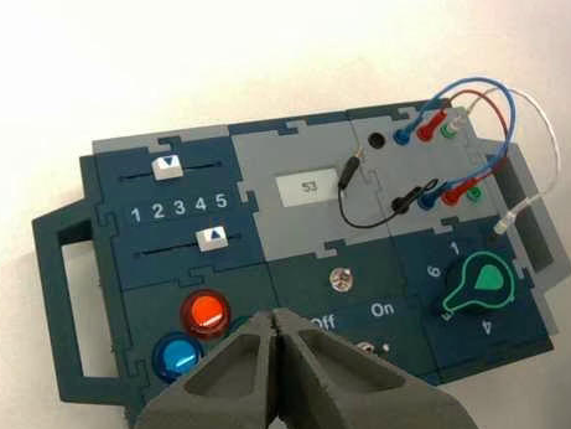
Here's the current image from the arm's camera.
Q: I'd like the distance from the camera to the surface at (261, 30).
A: 556 millimetres
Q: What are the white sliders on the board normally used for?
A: They are normally slid along their tracks to adjust a setting.
Q: Am I right that the small display at pixel (309, 189) is closer to the camera than the surface at (242, 414), or not? (Y/N)
A: N
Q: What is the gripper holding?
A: The gripper is not holding anything; its fingers appear closed together.
Q: Please report the distance between the lens and the surface at (548, 392).
A: 496 millimetres
Q: What is the distance between the camera and the surface at (208, 117)?
A: 500 millimetres
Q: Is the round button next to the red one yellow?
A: No, the round button next to the red one is blue.
